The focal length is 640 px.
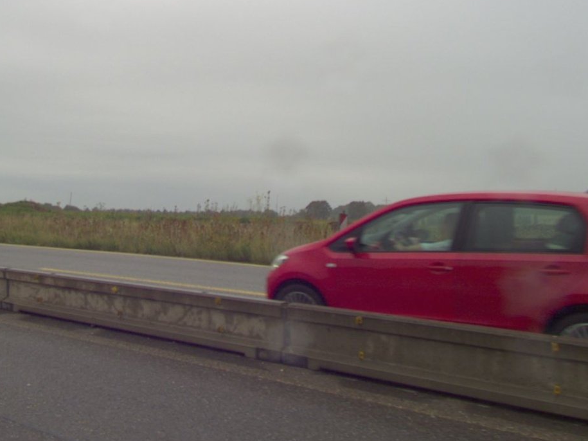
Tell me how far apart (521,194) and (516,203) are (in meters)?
0.08

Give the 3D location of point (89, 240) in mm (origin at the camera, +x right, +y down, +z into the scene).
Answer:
(-6699, 664, 20310)

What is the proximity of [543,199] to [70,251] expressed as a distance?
1374cm

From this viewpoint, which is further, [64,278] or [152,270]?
[152,270]

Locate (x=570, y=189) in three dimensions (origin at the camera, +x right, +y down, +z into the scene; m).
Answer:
(2.03, -0.24, 5.38)

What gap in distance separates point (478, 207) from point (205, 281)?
593cm

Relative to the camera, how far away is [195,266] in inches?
522

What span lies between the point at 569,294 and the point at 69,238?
16934 mm

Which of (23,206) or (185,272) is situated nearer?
(185,272)

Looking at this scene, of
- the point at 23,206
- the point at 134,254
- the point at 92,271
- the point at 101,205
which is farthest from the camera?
the point at 23,206

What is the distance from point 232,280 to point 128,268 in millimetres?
2709

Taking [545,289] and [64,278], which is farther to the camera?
[64,278]

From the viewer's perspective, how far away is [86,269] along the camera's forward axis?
1211 cm

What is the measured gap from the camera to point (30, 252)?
1583 centimetres

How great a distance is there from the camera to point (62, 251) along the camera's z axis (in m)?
16.6

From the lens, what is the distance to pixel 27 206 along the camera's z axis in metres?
60.0

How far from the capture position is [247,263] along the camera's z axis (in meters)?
15.0

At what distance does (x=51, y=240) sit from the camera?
1969 cm

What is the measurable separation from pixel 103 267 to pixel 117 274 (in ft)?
5.23

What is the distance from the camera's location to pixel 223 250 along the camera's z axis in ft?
51.1

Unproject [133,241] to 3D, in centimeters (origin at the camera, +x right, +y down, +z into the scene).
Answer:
(-505, 67, 1976)

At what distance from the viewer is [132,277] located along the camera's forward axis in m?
11.2

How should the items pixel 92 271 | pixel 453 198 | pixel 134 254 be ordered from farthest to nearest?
pixel 134 254, pixel 92 271, pixel 453 198
